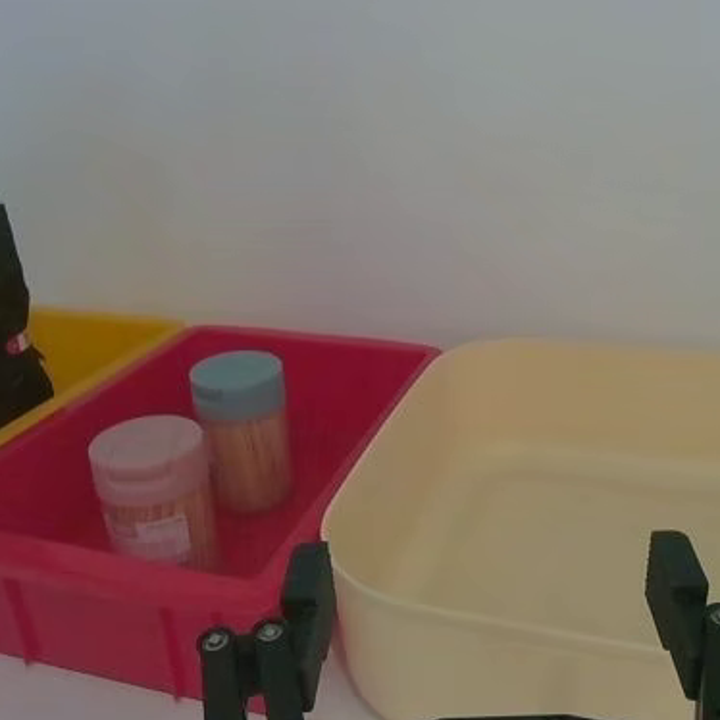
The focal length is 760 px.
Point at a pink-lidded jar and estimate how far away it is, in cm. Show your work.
Pixel: (149, 461)
Edges: (101, 499), (210, 488)
Size in pixels = sqrt((210 - 101)^2 + (499 - 488)^2) = 110 px
True size ≈ 4.6 cm
Distance from the camera = focal length * true size / size in pixels = 760 * 4.6 / 110 = 31.8 cm
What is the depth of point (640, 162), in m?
0.462
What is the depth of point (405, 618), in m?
0.259
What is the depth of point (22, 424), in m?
0.385
